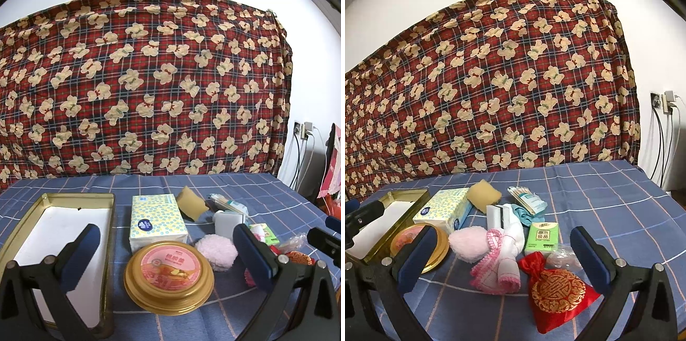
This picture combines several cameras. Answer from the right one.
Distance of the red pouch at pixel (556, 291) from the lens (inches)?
5.3 in
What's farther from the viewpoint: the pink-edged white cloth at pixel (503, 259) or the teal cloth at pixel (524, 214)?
the teal cloth
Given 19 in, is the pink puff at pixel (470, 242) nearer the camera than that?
yes
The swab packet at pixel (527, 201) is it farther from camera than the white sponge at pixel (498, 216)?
yes
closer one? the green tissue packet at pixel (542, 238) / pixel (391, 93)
the green tissue packet at pixel (542, 238)
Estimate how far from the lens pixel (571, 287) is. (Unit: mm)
135 mm
